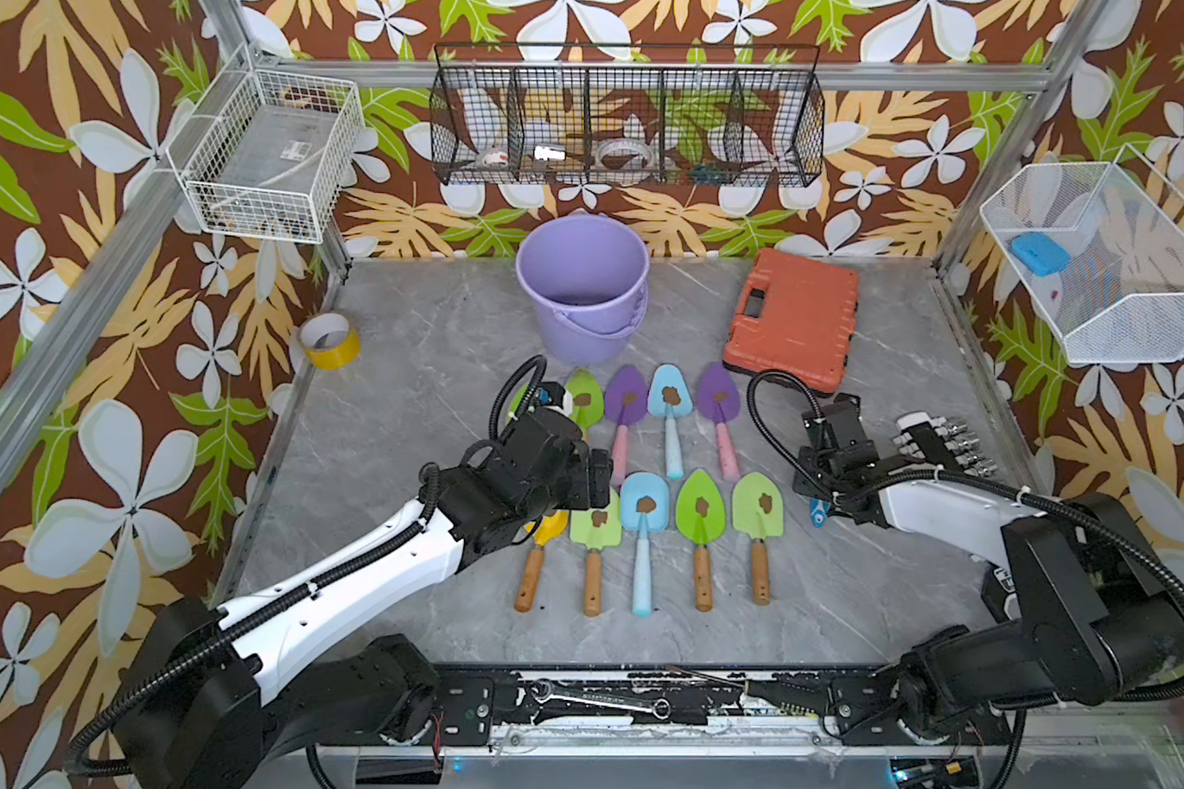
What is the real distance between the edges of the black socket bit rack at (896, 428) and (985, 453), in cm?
13.4
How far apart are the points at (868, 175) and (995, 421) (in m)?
0.463
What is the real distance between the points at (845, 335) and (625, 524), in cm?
48.4
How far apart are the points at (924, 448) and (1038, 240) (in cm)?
33.8
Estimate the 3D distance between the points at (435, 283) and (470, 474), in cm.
65.8
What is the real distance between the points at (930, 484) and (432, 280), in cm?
90.5
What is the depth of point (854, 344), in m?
1.083
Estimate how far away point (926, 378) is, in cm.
106.1
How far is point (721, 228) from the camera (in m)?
1.208
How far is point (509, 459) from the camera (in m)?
0.620
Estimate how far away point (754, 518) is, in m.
0.905
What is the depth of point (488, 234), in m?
1.222
